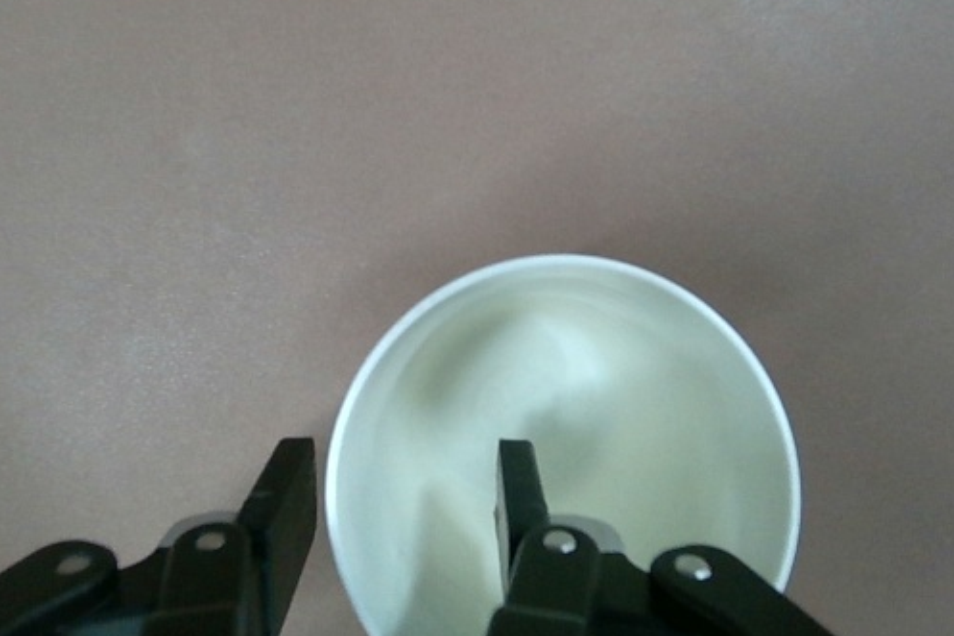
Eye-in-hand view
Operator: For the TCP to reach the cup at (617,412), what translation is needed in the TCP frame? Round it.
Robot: That's 2 in to the right, 1 in up and 1 in forward.
